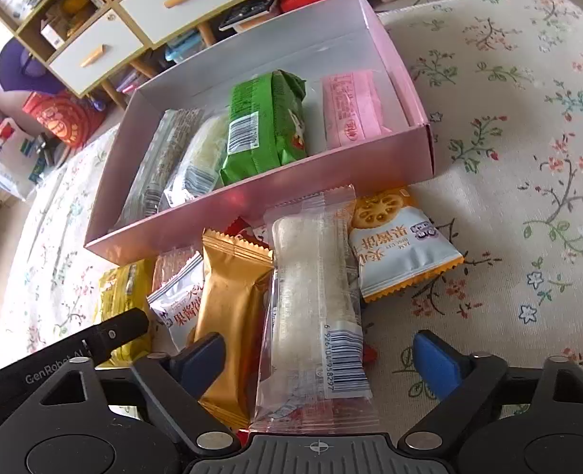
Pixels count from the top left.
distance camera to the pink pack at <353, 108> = 20.7 centimetres
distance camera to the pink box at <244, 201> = 20.2 centimetres
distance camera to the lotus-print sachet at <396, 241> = 16.1 centimetres
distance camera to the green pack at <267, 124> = 20.3 centimetres
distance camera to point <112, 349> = 16.1 centimetres
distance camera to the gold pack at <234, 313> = 16.4 centimetres
